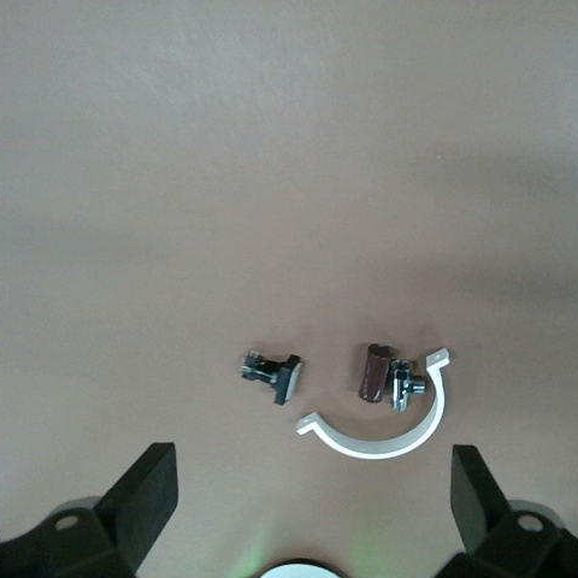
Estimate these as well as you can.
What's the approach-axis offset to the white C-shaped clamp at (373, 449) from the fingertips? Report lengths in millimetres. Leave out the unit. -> 387
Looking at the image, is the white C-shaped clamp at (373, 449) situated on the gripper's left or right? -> right
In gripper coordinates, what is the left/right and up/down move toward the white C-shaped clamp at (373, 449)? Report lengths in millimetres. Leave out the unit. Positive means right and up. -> (47, -161)
